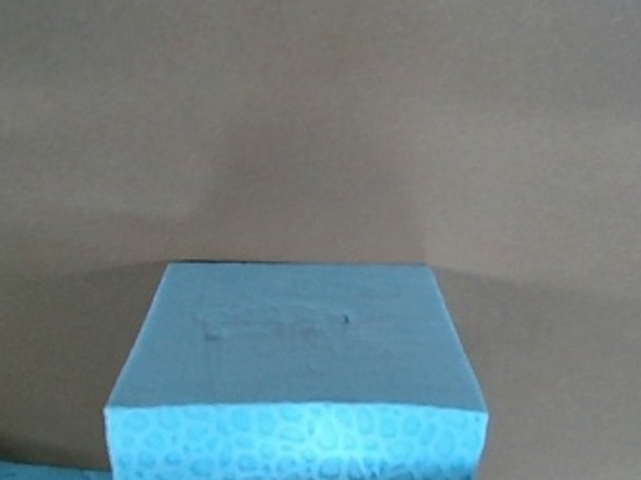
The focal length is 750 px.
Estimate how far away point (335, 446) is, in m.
0.120
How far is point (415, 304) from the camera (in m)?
0.154
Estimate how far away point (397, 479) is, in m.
0.123
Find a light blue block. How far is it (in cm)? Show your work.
Pixel: (295, 417)
Edge pixels: (113, 463), (477, 461)
Span in pixels = √((477 − 113)² + (463 − 461)²) = 364 px
Actual span ≈ 5.8 cm
Distance from the camera = focal length × actual span / span in pixels = 750 × 5.8 / 364 = 12.0 cm
